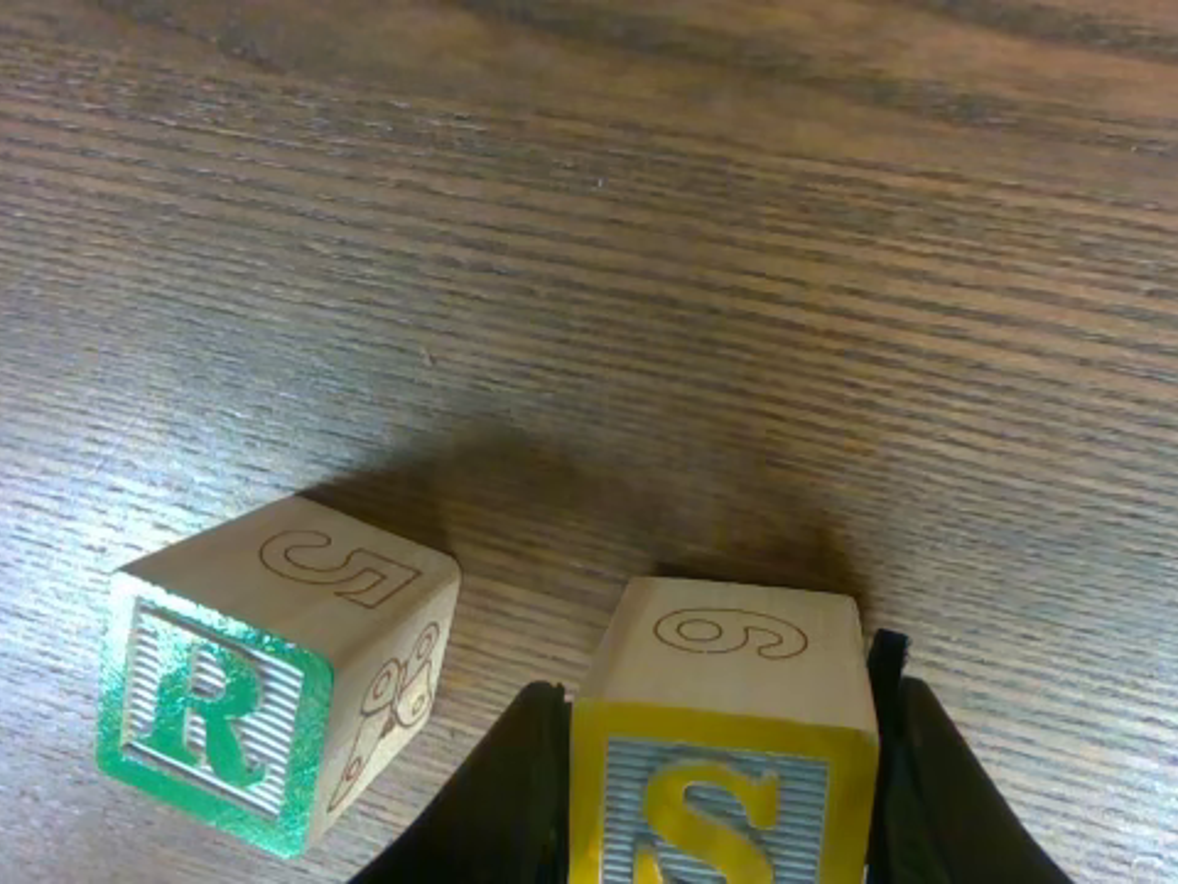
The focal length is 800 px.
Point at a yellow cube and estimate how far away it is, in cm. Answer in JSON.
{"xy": [722, 710], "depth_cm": 7.6}
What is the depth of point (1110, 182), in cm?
8.7
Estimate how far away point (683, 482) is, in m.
0.106
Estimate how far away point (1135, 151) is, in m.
0.086
